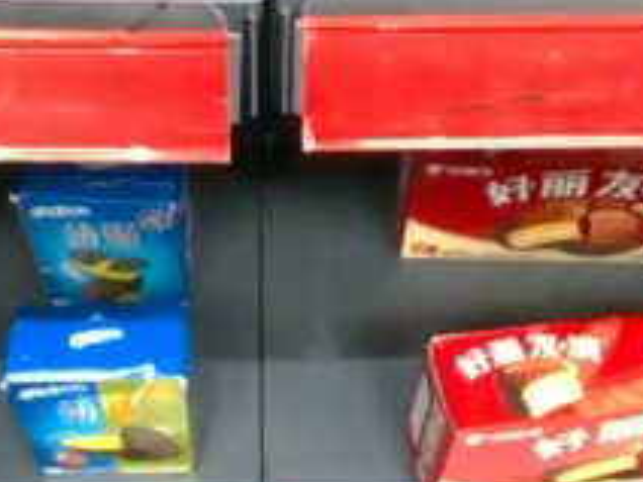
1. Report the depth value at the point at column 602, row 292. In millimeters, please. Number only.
631
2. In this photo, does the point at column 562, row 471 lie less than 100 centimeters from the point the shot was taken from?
yes
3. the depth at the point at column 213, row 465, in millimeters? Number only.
567
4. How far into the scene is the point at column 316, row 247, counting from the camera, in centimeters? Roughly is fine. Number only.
65
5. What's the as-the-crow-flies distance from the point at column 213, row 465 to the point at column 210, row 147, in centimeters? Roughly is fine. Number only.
32
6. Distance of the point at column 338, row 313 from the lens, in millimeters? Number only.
620
